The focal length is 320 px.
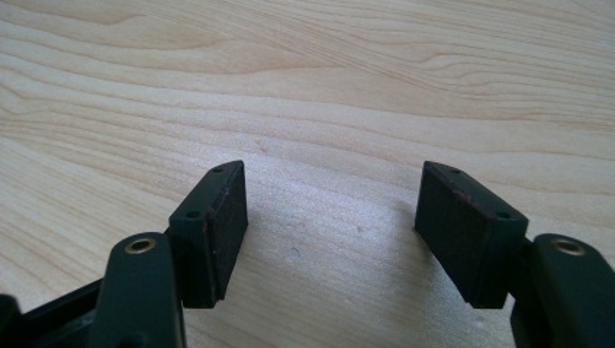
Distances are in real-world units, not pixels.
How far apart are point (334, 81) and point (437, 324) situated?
0.325ft

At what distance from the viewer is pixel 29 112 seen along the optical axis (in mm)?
129

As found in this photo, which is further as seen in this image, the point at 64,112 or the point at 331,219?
the point at 64,112

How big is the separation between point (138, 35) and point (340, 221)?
0.437 feet

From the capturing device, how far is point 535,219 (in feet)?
0.348

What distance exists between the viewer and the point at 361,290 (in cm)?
9.5

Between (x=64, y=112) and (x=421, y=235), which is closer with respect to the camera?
(x=421, y=235)

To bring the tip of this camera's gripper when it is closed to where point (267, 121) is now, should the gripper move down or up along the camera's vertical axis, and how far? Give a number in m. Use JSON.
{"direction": "up", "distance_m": 0.028}

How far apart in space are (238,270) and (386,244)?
0.048 meters

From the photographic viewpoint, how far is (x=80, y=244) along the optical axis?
0.102 meters

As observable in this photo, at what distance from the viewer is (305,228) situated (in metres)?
0.104

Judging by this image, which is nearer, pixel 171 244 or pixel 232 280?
pixel 171 244

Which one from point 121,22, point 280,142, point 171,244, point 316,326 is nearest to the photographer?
point 171,244

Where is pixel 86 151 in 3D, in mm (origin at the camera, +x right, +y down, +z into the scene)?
(-84, -8, 120)

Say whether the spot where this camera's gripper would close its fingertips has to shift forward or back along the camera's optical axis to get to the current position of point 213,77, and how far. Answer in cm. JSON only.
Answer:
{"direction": "forward", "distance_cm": 2.6}

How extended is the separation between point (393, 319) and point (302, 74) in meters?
0.102

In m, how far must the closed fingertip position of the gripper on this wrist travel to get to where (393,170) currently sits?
0.024

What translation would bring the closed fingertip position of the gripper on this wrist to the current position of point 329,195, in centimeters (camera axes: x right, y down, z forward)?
(-0.1, 0.1, -0.2)

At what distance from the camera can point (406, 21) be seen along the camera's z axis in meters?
0.158

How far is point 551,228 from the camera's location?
0.105m

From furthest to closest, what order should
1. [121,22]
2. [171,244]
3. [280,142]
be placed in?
[121,22]
[280,142]
[171,244]

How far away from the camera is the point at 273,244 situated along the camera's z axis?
0.102 metres

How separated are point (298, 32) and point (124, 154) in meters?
0.096

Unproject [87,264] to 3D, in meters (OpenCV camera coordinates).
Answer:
(-0.069, 0.029, 0.099)

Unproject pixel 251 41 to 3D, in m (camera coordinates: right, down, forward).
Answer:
(-0.026, -0.063, 0.150)

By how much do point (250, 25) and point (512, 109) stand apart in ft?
0.412

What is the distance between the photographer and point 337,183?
0.113 meters
